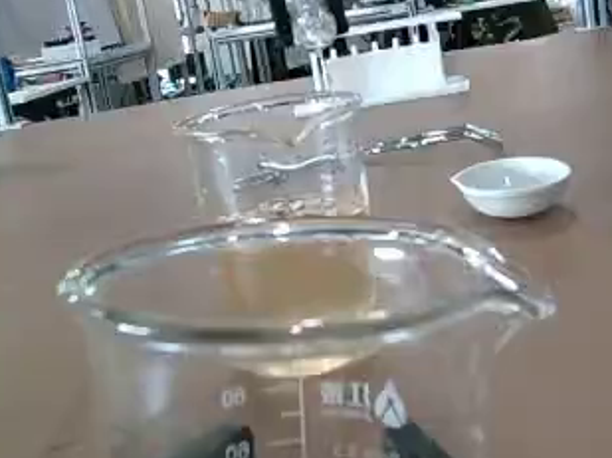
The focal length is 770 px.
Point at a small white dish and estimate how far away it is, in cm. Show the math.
Position in the image: (519, 187)
Edge pixels: (456, 187), (565, 187)
Size in the image = 565 - 456 = 109 px
Physical size ≈ 6.1 cm
Depth = focal length * physical size / size in the image = 770 * 6.1 / 109 = 43.1 cm
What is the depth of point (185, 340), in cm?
11.8
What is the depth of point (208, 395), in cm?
12.0
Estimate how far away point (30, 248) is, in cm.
55.2
